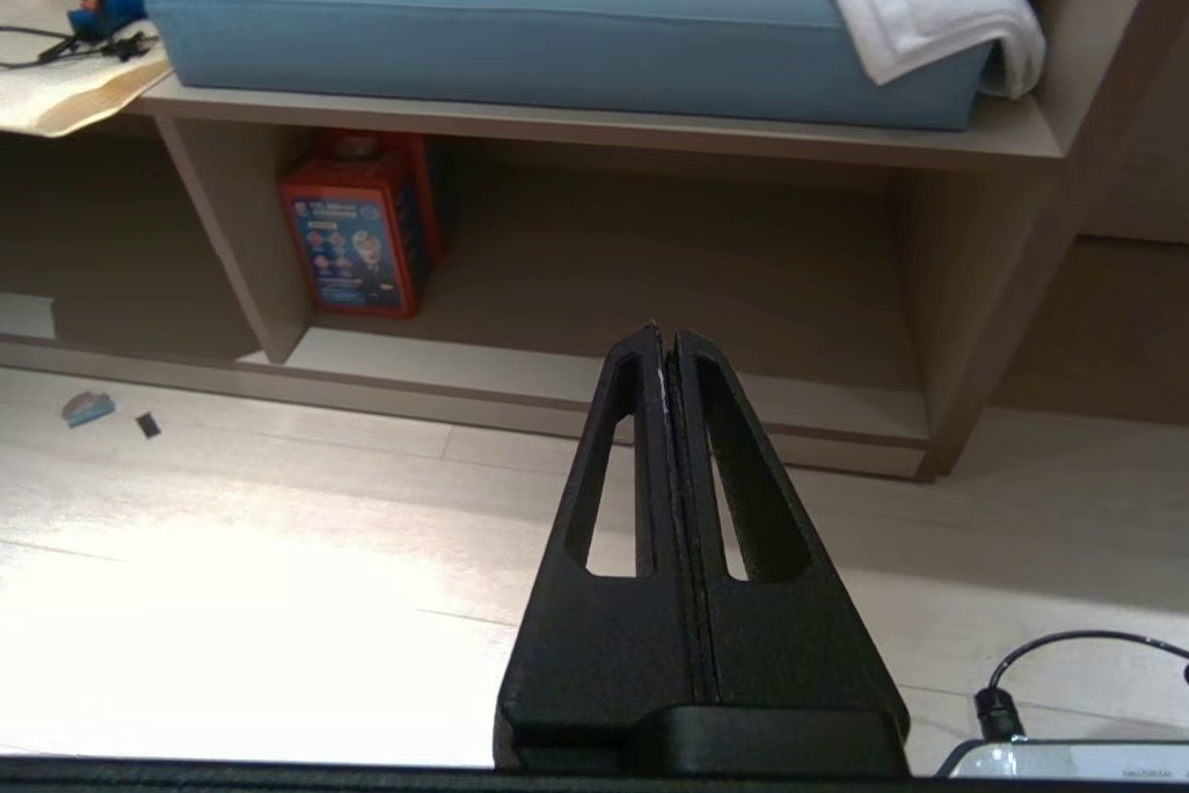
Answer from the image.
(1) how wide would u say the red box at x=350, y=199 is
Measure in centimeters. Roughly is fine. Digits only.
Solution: 15
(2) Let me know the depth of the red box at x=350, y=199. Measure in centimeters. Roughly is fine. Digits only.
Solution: 90
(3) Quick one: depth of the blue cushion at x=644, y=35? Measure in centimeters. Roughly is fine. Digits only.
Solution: 62
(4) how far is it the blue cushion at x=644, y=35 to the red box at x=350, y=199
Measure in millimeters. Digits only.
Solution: 438
